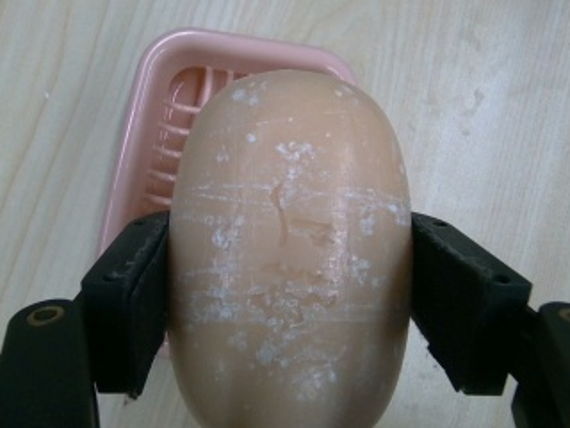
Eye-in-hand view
extra depth of pixel [162, 107] over pixel [84, 325]:
88 mm.
sensor-to-pink ribbed soap dish at [168, 115] distance:
154 mm.
camera depth of pixel [321, 238]:
75 mm.
